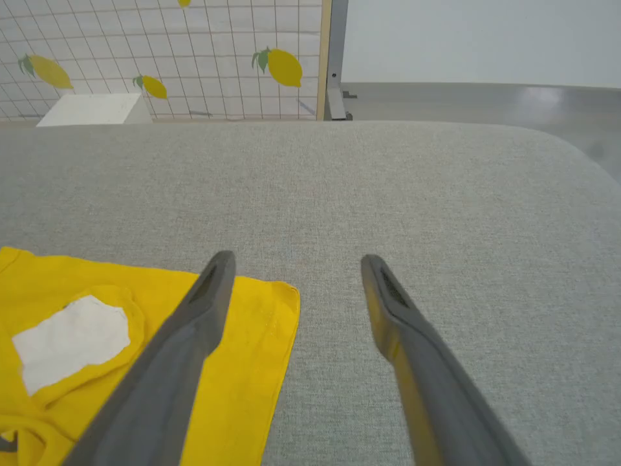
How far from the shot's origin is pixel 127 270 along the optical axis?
0.208 metres

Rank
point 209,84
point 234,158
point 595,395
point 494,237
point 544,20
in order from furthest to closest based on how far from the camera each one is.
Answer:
point 544,20
point 209,84
point 234,158
point 494,237
point 595,395

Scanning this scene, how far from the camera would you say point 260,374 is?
0.175 metres

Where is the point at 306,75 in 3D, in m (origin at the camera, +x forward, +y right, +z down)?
(0.749, -0.008, -0.373)

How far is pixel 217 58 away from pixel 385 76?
0.489 meters

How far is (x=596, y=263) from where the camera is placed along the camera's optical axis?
0.259 meters

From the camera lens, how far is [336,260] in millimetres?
225

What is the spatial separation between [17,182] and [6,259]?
0.097 meters

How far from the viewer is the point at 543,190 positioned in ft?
1.007

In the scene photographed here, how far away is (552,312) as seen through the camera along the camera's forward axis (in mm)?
223

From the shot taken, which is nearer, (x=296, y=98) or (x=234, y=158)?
(x=234, y=158)

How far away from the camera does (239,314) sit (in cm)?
19.4

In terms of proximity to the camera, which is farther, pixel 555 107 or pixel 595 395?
pixel 555 107

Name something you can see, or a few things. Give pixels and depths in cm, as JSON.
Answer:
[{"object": "lemon-patterned grid wall", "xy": [98, 52], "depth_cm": 68.4}]

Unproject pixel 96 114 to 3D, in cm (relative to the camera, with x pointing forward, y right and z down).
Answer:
(71.3, -51.2, -28.4)

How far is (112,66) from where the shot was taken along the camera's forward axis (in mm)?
713

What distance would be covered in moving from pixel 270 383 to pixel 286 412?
1.7cm

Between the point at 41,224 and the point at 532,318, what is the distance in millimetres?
363
